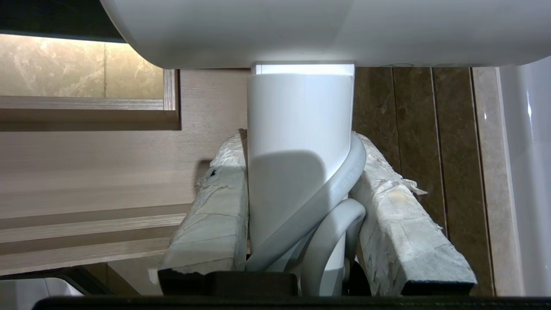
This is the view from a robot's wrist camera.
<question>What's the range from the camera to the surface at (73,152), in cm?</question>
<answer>49.8 cm</answer>
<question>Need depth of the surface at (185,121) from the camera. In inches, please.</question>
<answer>22.1 in</answer>
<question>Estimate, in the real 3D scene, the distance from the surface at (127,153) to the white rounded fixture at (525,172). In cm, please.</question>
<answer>62.6 cm</answer>
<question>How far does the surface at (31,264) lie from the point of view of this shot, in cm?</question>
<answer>30.9 cm</answer>
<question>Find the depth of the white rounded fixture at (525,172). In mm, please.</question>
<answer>353 mm</answer>
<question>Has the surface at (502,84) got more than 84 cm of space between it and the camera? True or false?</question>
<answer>false</answer>
